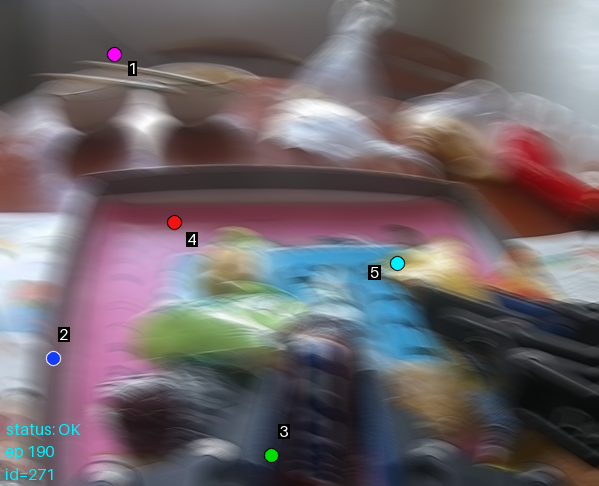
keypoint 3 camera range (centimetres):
8.0
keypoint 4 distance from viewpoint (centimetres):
22.3
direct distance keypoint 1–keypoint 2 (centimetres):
119.3
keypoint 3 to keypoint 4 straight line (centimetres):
17.5
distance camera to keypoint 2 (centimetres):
11.8
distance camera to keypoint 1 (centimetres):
94.4
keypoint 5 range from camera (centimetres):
16.6
